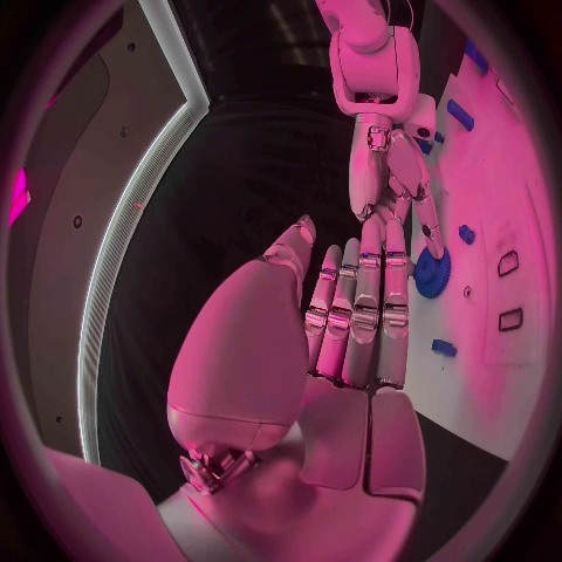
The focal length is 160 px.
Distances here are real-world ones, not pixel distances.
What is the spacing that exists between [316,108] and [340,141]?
0.39m

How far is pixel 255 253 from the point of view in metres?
0.63

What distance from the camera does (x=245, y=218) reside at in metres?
0.68

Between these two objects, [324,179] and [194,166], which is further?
[194,166]

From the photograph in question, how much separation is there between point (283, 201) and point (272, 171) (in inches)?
7.48

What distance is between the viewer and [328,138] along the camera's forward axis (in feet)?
2.46

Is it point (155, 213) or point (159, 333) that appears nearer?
point (159, 333)

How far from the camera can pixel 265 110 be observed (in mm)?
955

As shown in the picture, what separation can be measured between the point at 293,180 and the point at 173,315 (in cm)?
75.3

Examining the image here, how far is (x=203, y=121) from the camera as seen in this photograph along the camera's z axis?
1.13m

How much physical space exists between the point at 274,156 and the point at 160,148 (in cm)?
99.6

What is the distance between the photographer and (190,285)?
64.6cm

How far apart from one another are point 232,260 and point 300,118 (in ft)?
2.91

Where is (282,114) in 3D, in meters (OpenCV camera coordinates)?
(-0.012, -0.963, 0.897)

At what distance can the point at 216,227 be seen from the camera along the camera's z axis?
27.56 inches

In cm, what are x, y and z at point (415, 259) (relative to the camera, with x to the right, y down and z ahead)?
(22.4, -3.1, 21.8)

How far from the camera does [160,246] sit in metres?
0.75

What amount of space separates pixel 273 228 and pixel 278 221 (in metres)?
0.03

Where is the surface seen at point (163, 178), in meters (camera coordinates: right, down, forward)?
(-0.969, -0.664, 0.948)

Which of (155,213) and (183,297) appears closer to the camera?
(183,297)

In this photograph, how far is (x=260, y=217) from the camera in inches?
26.34
